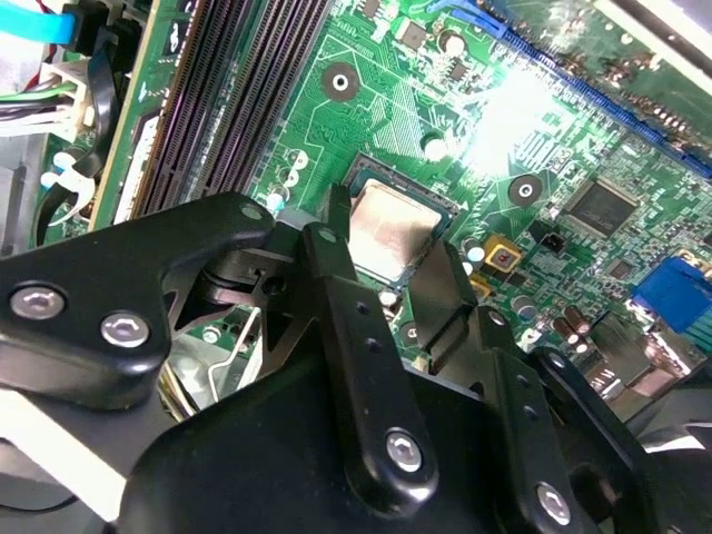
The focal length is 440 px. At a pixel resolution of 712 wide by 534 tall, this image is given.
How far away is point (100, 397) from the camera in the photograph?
2.44 inches

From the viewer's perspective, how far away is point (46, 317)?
0.200 feet

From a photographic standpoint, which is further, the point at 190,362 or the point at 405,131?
the point at 190,362

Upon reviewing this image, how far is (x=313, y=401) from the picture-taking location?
7.2cm

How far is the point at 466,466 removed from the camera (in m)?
0.076

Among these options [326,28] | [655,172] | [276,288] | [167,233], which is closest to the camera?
[167,233]

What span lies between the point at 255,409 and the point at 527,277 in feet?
0.466

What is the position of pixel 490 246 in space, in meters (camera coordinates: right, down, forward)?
(0.051, -0.007, 0.165)

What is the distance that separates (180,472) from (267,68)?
11.9 centimetres

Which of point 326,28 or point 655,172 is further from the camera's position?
point 655,172

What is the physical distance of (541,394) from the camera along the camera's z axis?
95mm

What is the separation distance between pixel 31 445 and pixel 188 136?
0.108 metres

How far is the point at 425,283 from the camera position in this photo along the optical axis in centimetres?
15.4

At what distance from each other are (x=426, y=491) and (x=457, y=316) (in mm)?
70

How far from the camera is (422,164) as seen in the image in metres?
0.155

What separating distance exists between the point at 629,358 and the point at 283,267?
0.461ft

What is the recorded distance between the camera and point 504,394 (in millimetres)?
90

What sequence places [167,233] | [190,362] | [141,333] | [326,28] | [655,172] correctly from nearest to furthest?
[141,333]
[167,233]
[326,28]
[655,172]
[190,362]

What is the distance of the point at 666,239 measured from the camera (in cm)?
16.8

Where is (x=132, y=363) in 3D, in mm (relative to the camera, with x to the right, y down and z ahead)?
(-31, 14, 62)

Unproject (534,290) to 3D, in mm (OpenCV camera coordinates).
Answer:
(74, 11, 181)

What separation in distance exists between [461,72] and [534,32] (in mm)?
33
